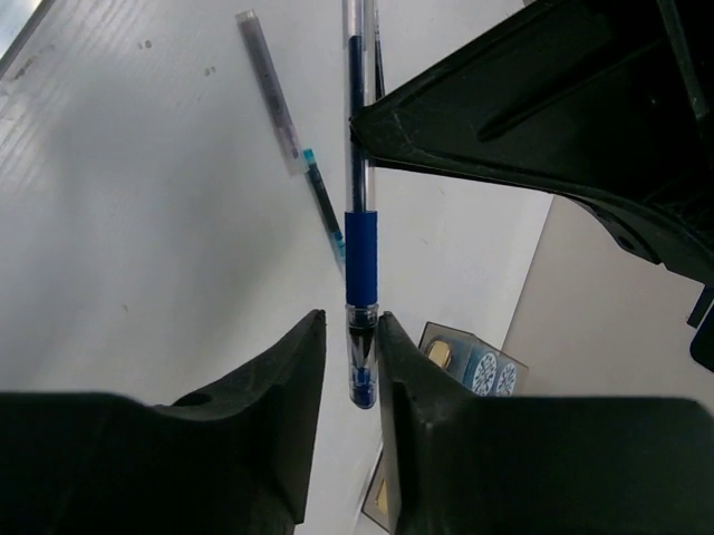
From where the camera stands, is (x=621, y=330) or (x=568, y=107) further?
(x=621, y=330)

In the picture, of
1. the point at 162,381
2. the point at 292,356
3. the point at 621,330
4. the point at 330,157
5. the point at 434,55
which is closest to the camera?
the point at 292,356

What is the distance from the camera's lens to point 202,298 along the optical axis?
0.314m

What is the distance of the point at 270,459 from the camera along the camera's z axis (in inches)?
2.96

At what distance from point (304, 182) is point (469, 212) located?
0.282m

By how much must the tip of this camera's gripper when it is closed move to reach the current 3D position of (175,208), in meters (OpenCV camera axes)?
(-0.121, -0.056, 0.140)

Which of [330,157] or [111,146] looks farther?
[330,157]

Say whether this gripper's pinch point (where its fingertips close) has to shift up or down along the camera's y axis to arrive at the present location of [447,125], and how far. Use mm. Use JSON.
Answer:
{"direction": "up", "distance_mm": 58}

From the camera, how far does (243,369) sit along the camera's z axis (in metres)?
0.095

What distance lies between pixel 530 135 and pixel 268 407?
0.101 m

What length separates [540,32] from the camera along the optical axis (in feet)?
0.377

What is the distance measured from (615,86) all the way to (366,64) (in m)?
0.070

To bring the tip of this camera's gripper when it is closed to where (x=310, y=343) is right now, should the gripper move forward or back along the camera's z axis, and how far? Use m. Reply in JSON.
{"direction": "back", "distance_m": 0.028}

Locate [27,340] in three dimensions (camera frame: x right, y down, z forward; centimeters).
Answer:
(-18.8, 4.2, 23.9)

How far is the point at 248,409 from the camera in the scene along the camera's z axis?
6.7 centimetres

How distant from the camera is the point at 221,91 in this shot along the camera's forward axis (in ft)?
0.980

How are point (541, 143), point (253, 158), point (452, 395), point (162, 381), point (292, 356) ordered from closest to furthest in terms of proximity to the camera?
1. point (452, 395)
2. point (292, 356)
3. point (541, 143)
4. point (162, 381)
5. point (253, 158)

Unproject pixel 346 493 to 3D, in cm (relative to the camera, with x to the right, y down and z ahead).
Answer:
(-2.2, 25.3, 48.0)

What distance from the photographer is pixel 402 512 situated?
0.073m

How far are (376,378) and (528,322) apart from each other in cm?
64.5

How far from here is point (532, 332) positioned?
0.720 meters

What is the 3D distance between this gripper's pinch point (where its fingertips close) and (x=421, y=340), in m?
0.402

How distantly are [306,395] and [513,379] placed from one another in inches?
21.39

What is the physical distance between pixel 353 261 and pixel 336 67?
0.940ft

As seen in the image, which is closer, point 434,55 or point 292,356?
point 292,356

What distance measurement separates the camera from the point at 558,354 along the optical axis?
681mm

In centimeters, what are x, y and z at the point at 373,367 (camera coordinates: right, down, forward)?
(0.2, 3.4, 14.5)
